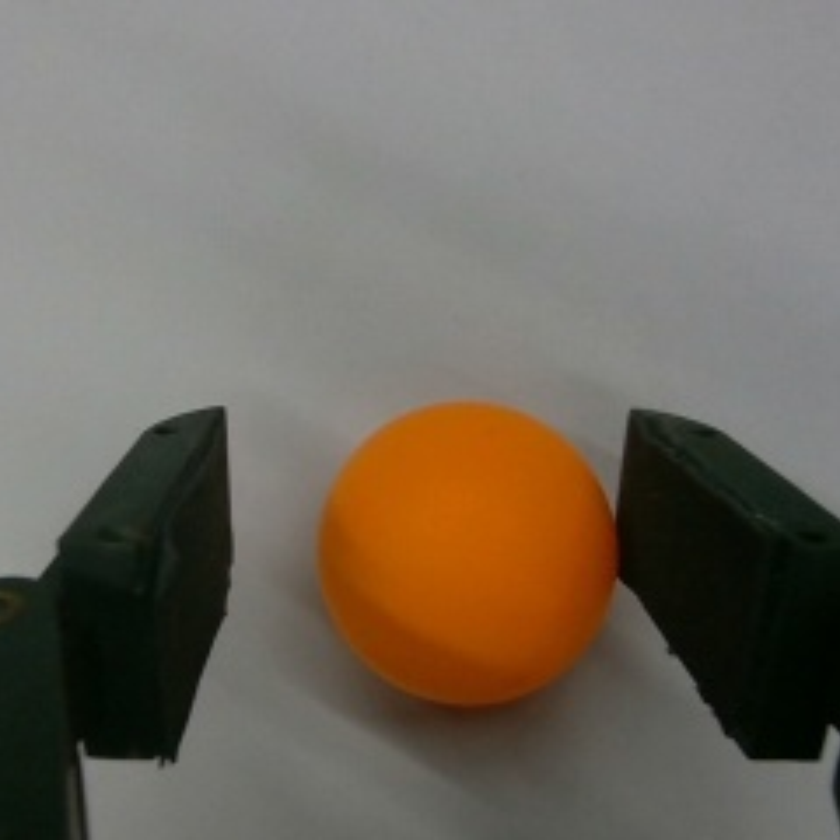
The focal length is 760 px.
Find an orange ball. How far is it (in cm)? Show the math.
Pixel: (470, 554)
Endpoints: (465, 404), (465, 708)
Size in the image = 708 − 404 = 304 px
True size ≈ 3.8 cm
Depth = focal length × true size / size in the image = 760 × 3.8 / 304 = 9.5 cm
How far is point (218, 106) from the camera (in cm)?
14.7
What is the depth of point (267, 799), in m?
0.112
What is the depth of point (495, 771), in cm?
11.2
